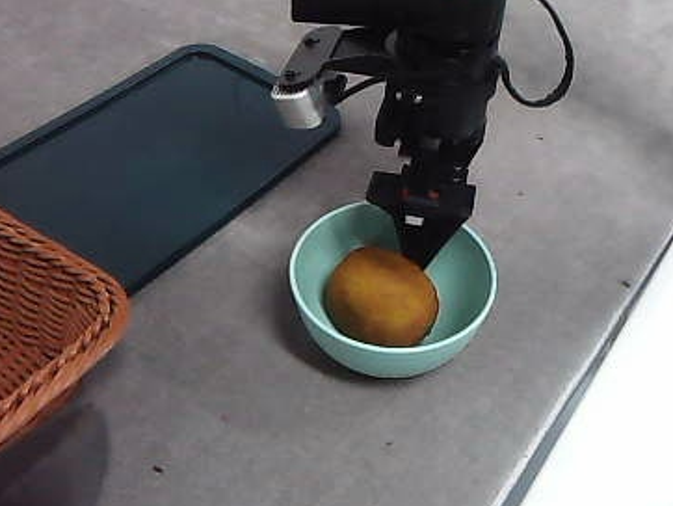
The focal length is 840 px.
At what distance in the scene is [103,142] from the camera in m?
0.634

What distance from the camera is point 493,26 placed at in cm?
41.6

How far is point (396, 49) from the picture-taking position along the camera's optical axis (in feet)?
1.405

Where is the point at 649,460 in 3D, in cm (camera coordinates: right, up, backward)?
(17.5, -11.6, -46.3)

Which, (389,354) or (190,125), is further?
(190,125)

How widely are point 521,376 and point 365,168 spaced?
210 millimetres

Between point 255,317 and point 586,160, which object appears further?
point 586,160

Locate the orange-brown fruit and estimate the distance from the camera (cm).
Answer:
(383, 296), 48.8 cm

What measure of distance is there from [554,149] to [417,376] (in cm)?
25.3

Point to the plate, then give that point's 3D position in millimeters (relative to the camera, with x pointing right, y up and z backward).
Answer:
[149,155], at (-134, 71, -626)

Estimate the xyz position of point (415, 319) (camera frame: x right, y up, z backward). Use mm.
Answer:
(46, -38, -486)

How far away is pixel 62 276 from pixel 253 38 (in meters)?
0.353

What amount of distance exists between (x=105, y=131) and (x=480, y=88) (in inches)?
12.55

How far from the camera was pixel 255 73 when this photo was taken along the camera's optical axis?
2.295 feet

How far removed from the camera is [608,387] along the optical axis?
49.7cm

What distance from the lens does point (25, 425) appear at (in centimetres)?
44.7

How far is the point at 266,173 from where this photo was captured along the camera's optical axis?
0.617m

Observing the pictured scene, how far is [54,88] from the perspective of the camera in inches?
26.79

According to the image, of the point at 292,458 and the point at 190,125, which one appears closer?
the point at 292,458

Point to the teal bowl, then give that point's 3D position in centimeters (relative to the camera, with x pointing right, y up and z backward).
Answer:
(309, 322), at (-1.5, -3.9, -47.8)
